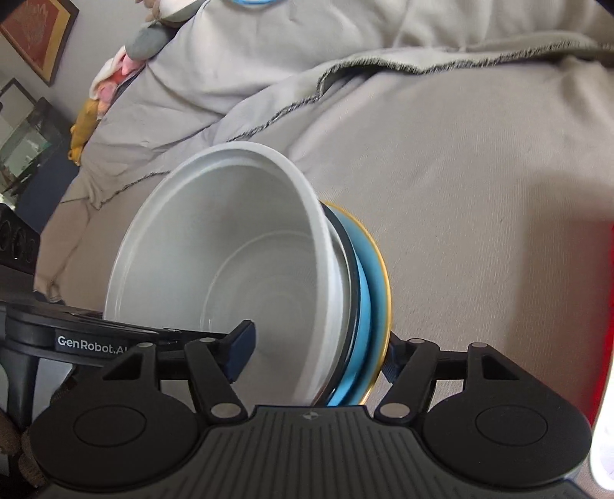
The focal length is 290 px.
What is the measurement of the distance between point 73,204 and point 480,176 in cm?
157.3

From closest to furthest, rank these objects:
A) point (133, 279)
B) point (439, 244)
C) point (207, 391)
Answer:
point (207, 391), point (133, 279), point (439, 244)

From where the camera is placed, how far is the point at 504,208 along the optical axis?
15.8cm

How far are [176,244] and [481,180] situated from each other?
0.207 m

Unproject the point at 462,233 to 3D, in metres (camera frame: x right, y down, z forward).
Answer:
(0.099, -0.017, 0.168)

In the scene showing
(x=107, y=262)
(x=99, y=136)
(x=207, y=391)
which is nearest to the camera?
(x=207, y=391)

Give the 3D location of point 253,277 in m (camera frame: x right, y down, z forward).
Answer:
(-0.030, 0.010, 0.148)

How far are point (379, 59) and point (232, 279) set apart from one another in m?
0.347

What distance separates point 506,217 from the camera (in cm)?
15.5

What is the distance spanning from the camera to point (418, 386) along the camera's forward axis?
6.4 cm

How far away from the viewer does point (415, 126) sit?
247mm

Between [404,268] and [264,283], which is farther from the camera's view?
[404,268]

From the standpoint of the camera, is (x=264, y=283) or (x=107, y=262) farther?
(x=107, y=262)

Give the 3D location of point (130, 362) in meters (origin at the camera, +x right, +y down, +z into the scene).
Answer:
(-0.055, 0.032, 0.071)

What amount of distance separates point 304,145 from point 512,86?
256mm

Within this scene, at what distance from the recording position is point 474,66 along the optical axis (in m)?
0.256

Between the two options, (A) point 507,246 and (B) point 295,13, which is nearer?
(A) point 507,246

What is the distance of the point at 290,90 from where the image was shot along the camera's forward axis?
0.441 m

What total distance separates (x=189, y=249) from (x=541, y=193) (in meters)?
0.228

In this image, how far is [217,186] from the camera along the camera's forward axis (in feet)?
0.438

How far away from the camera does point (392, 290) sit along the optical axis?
176mm

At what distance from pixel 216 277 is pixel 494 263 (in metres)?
0.164

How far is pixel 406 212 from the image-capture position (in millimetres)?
201
